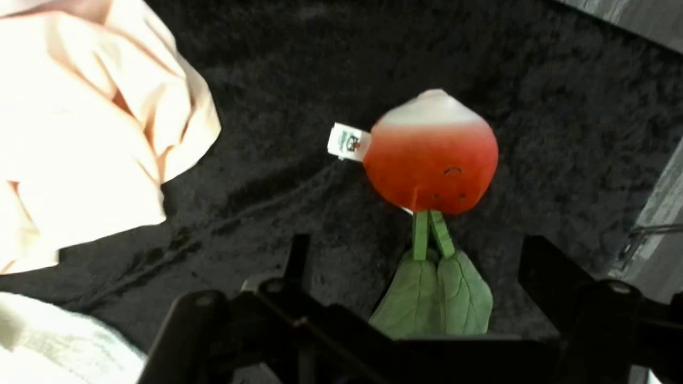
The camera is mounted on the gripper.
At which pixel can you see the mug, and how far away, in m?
I can't see the mug here.
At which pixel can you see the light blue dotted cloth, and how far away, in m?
I can't answer that: there isn't a light blue dotted cloth in the photo.
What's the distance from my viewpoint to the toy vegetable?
About 0.240 m from the camera.
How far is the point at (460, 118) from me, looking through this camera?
Roughly 0.231 m.
